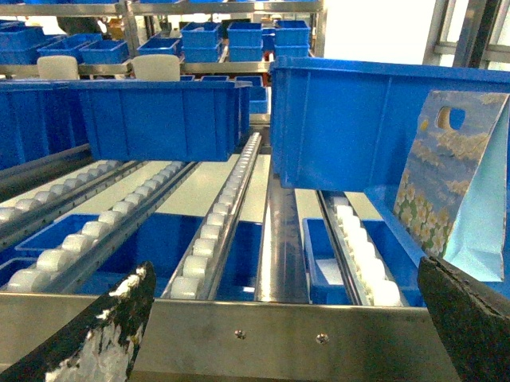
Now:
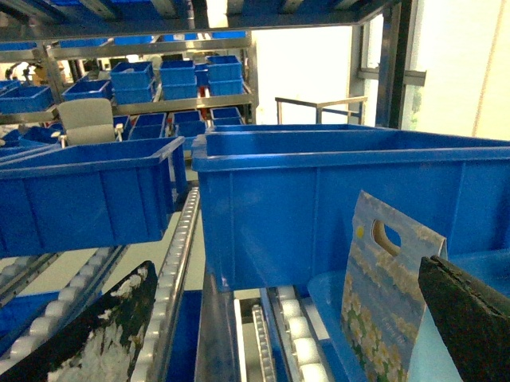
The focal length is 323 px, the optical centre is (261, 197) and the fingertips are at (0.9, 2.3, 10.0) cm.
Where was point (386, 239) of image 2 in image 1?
[450, 123]
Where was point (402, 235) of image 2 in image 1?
[467, 109]
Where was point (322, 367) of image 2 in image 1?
[371, 245]
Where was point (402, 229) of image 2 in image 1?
[468, 104]
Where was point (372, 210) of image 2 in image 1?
[440, 101]
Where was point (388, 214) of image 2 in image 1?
[456, 97]
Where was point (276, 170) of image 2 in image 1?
[349, 76]
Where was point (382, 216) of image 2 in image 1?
[449, 102]
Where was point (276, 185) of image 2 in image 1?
[347, 91]
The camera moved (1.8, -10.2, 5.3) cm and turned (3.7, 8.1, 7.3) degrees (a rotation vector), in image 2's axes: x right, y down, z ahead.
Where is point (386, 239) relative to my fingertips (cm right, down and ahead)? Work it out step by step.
Match in image 1: (450, 123)
Lens distortion: small
Without the rotation = (450, 123) rotated by (-3.7, -8.1, -7.3) degrees = (383, 130)
Parallax in y = 130 − 239 = -109 px
Pixels from centre = 130 − 197 = -67 px
Depth = (focal length × move down − pixels from centre × move ahead) ÷ parallax = (323 × (-10.2) − (-67) × 5.3) ÷ (-109) = (-3294.6 − (-355.1)) ÷ (-109) = -2939.5 ÷ (-109) = 27.0 cm
Right of the camera ≈ 10.6 cm
Down from the camera ≈ 3.5 cm
Offset = (right, down, depth) − fingertips = (10.6, 3.5, 27.0) − (0.9, 2.3, 10.0) = (9.7, 1.2, 17.0) cm
Would the fingertips close on that exact spot? no
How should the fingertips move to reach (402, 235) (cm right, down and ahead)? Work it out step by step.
Match in image 1: (467, 109)
Lens distortion: small
Without the rotation = (467, 109) rotated by (-3.7, -8.1, -7.3) degrees = (395, 116)
Parallax in y = 116 − 235 = -119 px
Pixels from centre = 116 − 197 = -81 px
Depth = (focal length × move down − pixels from centre × move ahead) ÷ parallax = (323 × (-10.2) − (-81) × 5.3) ÷ (-119) = (-3294.6 − (-429.3)) ÷ (-119) = -2865.3 ÷ (-119) = 24.1 cm
Right of the camera = (x − centre x) × depth ÷ focal length = (402 − 261) × 24.1 ÷ 323 = 10.5 cm
Down from the camera = (y − centre y) × depth ÷ focal length = (235 − 197) × 24.1 ÷ 323 = 2.8 cm
Offset = (right, down, depth) − fingertips = (10.5, 2.8, 24.1) − (0.9, 2.3, 10.0) = (9.6, 0.5, 14.1) cm
Would the fingertips close on that exact spot? no
